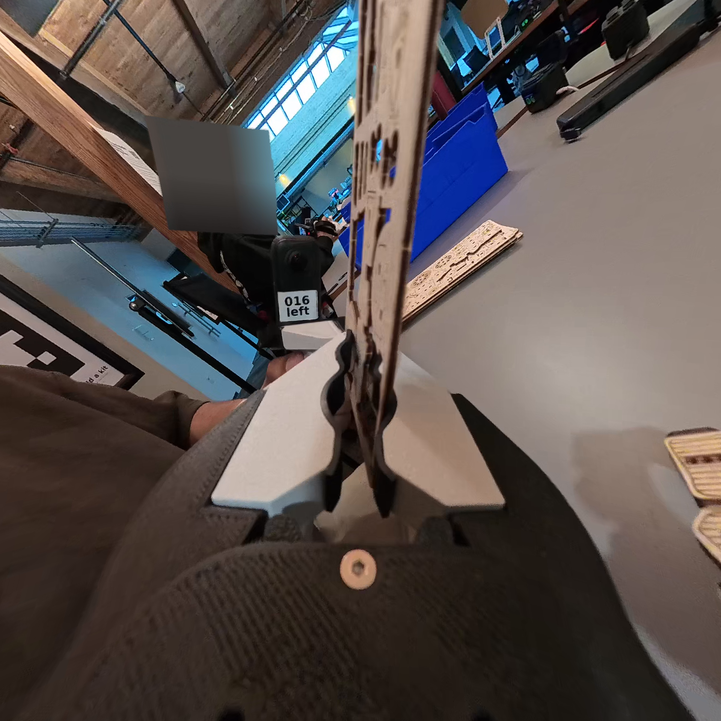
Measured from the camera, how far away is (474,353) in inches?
9.93

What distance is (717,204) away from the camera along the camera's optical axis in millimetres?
186

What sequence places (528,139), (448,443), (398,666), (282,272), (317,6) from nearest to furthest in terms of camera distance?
(398,666)
(448,443)
(282,272)
(528,139)
(317,6)

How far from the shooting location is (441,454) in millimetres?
75

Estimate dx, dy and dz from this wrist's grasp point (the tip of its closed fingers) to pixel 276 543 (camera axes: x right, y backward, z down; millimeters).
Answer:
(-16, 97, 48)

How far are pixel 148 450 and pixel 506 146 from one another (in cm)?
78.3

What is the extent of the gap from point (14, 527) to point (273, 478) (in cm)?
23.1

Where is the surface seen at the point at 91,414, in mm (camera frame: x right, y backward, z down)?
(-246, -277, 49)

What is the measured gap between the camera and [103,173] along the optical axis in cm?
153.0

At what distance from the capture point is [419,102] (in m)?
0.061

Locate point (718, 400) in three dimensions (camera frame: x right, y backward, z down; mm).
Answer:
(147, -124, 16)

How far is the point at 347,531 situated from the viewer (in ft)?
0.720

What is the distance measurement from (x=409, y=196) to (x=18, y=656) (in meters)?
0.263

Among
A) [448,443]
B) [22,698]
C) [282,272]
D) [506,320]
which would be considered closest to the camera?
[448,443]

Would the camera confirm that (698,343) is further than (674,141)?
No

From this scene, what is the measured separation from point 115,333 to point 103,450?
4.341 m

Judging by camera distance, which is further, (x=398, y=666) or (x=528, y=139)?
(x=528, y=139)

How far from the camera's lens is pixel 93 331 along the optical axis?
3388mm

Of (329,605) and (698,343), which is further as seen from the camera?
(698,343)

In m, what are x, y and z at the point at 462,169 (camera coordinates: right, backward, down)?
(0.161, -0.476, -0.300)

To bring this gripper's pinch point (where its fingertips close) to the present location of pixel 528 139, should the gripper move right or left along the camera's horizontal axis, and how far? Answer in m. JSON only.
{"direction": "right", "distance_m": 0.299}

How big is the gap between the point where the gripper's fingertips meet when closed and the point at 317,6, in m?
6.964

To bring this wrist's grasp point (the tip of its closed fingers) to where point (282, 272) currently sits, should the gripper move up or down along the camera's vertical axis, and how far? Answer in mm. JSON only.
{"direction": "up", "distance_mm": 68}

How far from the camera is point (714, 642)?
0.089 meters

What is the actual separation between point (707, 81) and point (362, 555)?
19.23 inches

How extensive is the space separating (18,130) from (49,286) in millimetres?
1453

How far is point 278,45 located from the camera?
470.4 centimetres
